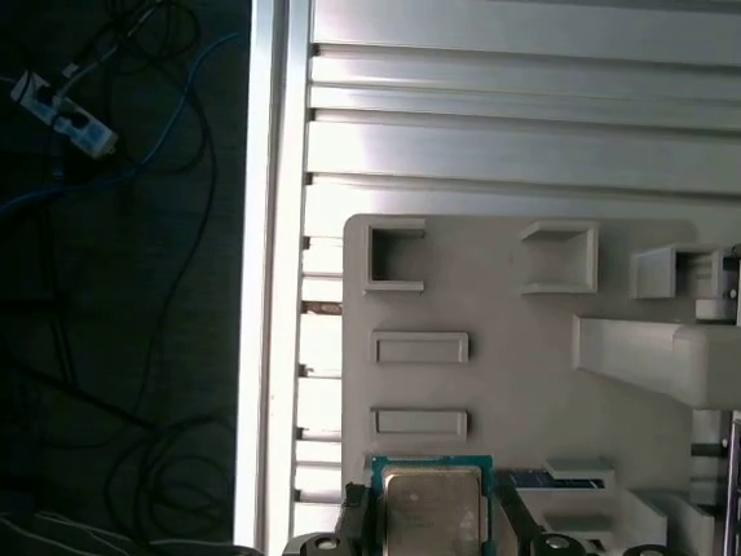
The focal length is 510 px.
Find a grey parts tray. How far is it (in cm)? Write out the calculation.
Pixel: (459, 356)
Edges: (515, 466), (520, 217)
Span in the image = sqrt((520 - 515)^2 + (466 - 217)^2) = 249 px
Actual span: about 15.3 cm
Depth = focal length * actual span / span in the image = 510 * 15.3 / 249 = 31.3 cm
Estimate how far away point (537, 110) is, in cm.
31.6
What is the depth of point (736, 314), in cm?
32.0
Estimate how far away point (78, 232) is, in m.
1.132
